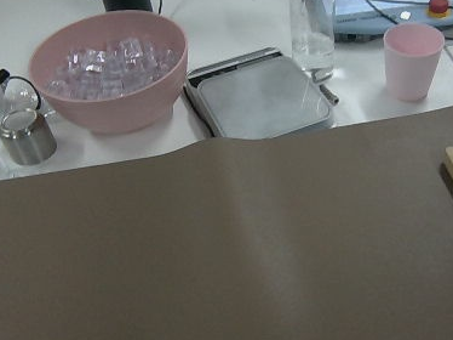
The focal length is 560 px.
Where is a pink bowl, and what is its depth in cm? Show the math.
Pixel: (128, 112)
Opposite edges: (29, 72), (184, 72)
Size in pixels = 184 - 29 = 155 px
Actual size ≈ 18.8 cm
Distance = focal length · actual size / size in pixels = 560 · 18.8 / 155 = 67.9 cm
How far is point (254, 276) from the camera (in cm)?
45.4
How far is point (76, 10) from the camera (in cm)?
96.6
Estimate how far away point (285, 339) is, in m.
0.415
